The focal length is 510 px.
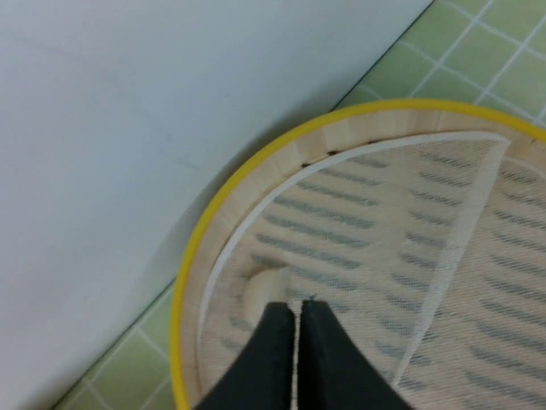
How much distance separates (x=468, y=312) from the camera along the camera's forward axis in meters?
0.294

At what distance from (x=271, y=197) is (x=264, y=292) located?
62mm

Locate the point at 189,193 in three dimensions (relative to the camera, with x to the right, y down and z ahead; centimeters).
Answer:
(-5.0, -0.7, 30.6)

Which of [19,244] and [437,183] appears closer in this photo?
[19,244]

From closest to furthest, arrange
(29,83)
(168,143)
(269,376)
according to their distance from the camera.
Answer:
1. (269,376)
2. (29,83)
3. (168,143)

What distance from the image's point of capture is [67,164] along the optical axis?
8.44 inches

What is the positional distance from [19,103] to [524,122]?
0.250 meters

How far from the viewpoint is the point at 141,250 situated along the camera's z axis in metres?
0.305

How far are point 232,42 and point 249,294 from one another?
0.493ft

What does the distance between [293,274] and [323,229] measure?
0.111 feet

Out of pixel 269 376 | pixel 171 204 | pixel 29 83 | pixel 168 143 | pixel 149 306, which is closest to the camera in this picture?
pixel 269 376

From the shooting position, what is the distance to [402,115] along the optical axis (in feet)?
1.005

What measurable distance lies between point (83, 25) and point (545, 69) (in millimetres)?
327

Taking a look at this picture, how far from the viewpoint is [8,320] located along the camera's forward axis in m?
0.251

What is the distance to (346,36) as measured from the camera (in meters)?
0.333

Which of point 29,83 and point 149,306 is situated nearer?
point 29,83

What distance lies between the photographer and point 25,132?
0.186 metres

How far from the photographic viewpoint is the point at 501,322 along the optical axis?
29.0cm

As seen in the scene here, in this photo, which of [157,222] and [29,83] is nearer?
[29,83]

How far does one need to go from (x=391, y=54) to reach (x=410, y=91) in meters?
0.037

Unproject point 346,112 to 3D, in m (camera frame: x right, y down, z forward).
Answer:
(0.044, -0.055, 0.307)

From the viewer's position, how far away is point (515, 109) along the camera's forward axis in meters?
0.362

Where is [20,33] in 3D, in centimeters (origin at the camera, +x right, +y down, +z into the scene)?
(-7.6, -5.1, 15.7)
